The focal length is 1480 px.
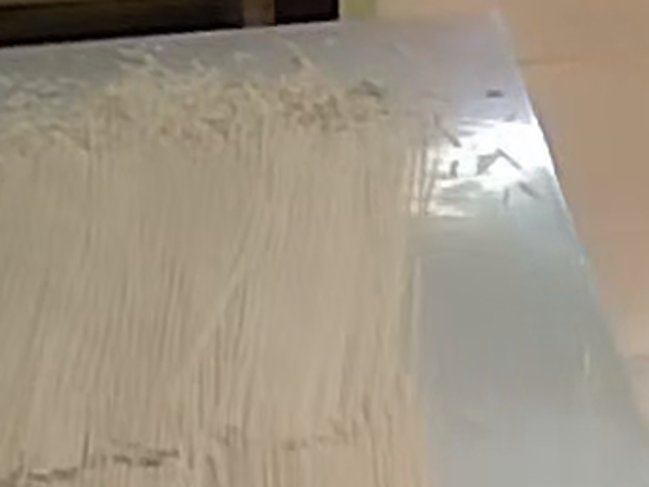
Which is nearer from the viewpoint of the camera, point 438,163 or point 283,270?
point 283,270

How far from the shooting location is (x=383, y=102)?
101.9cm

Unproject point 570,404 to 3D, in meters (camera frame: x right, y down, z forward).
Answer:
(0.141, 0.092, 0.850)

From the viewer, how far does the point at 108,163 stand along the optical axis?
3.146ft

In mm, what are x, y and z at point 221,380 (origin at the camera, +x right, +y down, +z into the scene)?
(-56, 74, 816)

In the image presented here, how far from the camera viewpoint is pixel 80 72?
1043mm

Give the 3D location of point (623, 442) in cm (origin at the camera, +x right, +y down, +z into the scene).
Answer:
(16.8, 11.1, 83.5)

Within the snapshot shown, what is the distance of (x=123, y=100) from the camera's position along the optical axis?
3.309 ft

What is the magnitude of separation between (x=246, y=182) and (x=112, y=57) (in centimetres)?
18.6

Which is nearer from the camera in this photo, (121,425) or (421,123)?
(121,425)

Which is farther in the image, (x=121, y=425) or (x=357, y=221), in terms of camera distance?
(x=357, y=221)

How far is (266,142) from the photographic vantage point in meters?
0.955

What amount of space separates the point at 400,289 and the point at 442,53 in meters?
0.236

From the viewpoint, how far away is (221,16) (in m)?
1.904

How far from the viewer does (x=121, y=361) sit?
0.831 meters

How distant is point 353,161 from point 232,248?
0.401ft

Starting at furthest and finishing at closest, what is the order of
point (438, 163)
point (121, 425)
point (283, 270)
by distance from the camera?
point (438, 163), point (283, 270), point (121, 425)

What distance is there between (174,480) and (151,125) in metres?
0.292

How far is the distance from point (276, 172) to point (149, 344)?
0.514 feet

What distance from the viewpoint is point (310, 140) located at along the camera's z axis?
96.9 cm

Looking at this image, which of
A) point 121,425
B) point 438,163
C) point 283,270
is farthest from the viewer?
point 438,163

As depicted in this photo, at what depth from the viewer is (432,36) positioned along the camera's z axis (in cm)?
107.6

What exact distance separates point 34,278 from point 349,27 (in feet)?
1.042
